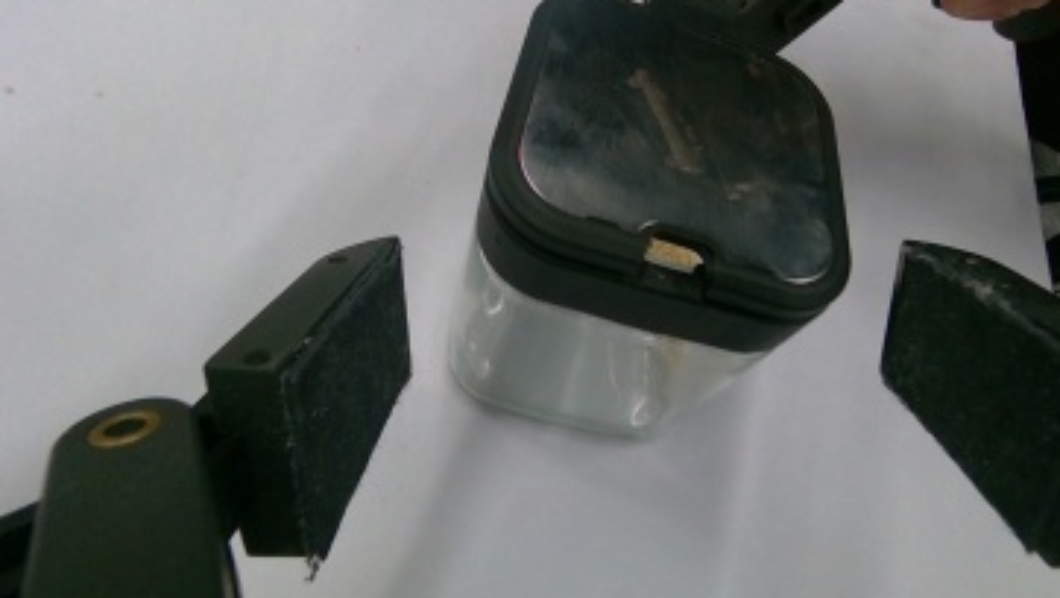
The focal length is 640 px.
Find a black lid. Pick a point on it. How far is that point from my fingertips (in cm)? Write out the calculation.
Where the fingertips would meet: pixel (640, 303), depth ≈ 11.2 cm
Black lid: pixel (663, 218), depth ≈ 11.5 cm
Ahead = object depth − fingertip depth = 11.5 − 11.2 = 0.3 cm
Right of the fingertips ≈ 0.4 cm
Down from the fingertips ≈ -1.5 cm
Distance = √(ahead² + right² + down²) = √(0.3² + 0.4² + (-1.5)²) = 1.6 cm
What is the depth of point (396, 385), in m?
0.10
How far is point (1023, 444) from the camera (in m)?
0.07
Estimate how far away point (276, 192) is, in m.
0.20
